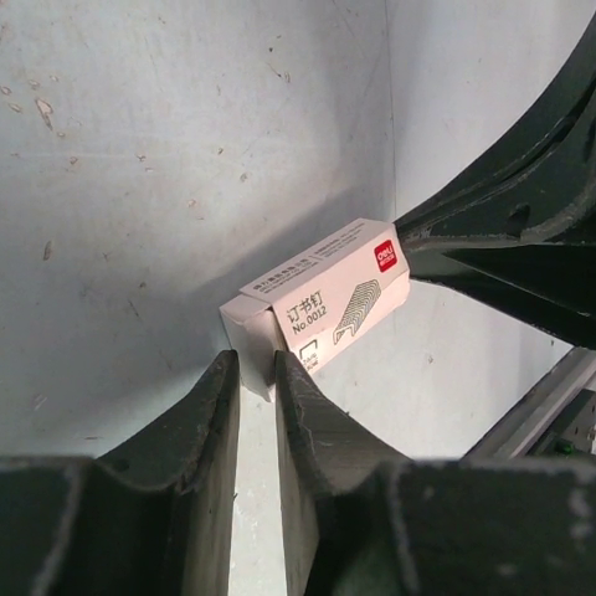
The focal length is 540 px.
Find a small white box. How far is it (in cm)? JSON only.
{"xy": [303, 311], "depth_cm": 15.0}
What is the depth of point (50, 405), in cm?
12.1
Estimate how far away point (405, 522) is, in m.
0.032
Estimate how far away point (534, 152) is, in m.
0.124
